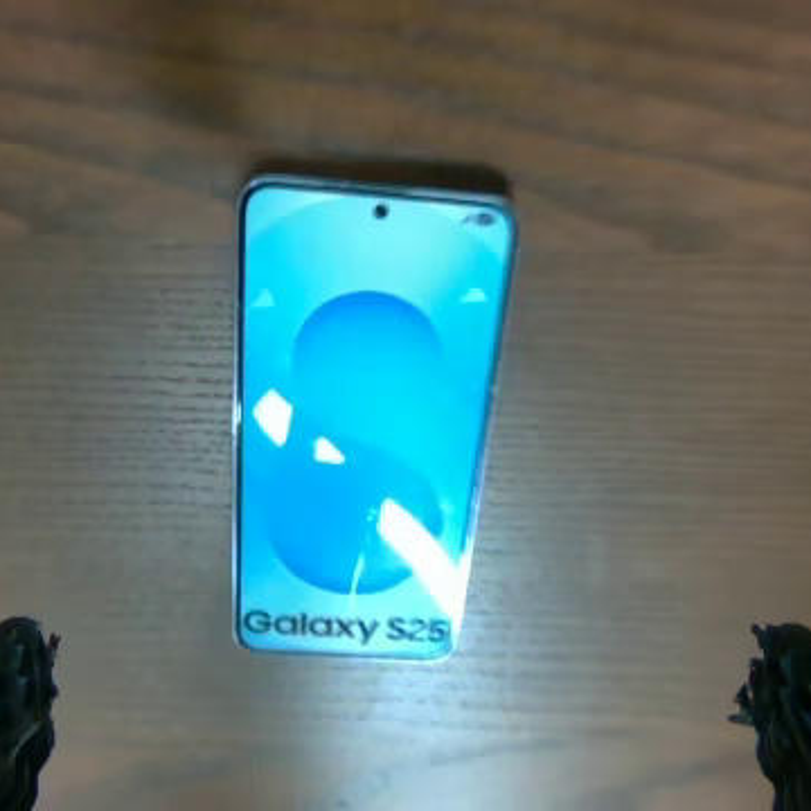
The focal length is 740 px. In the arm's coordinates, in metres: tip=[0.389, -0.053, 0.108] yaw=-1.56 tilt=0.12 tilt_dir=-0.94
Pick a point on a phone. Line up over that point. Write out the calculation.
Phone: pixel (377, 262)
Where the gripper would land: (355, 380)
Gap right in the image ≈ 0.005 m
Gap up in the image ≈ 0.031 m
Image right, in the arm's axes = (cos(yaw), sin(yaw)) = (cos(-1.56), sin(-1.56)) = (0.011, -1.000)
Image up, in the arm's axes = (-sin(yaw), cos(yaw)) = (1.000, 0.011)
Move = gap right × image right + gap up × image up = 0.005 × (0.011, -1.000) + 0.031 × (1.000, 0.011) = (0.031, -0.005) m
Target = tip + move = (0.389, -0.053) + (0.031, -0.005) = (0.420, -0.058) m
Distance to move = √(0.031² + (-0.005)²) = 0.031 m
Lined up to begin with (within 0.02 m)? 0.031 ≥ 0.02, so no
